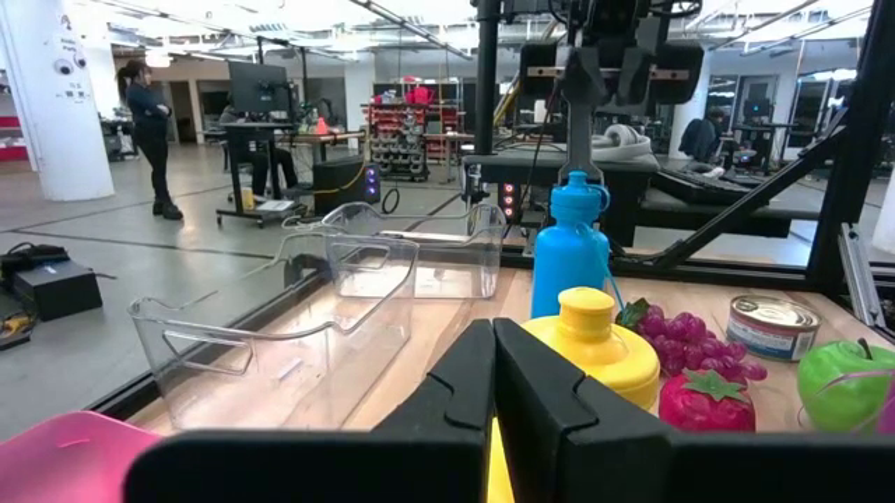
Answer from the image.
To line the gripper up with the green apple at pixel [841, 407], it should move 28.8cm right and 17.1cm down.
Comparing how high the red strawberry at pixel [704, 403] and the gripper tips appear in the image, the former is lower.
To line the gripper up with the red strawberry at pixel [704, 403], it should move 16.6cm right and 14.9cm down.
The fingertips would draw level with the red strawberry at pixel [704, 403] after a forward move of 16.5cm.
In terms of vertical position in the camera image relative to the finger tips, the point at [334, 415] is further down.
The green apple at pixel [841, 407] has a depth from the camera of 34.4cm.
